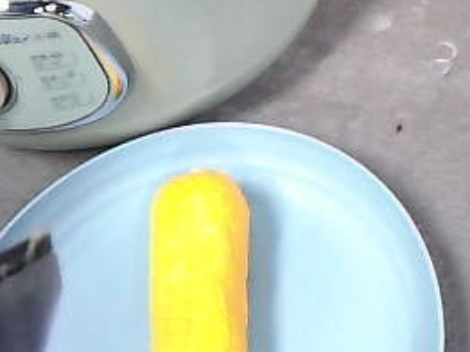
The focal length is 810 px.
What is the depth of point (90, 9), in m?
0.32
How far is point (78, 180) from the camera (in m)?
0.37
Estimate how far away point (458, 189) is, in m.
0.37
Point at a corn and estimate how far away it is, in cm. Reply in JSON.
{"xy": [200, 214], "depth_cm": 33.2}
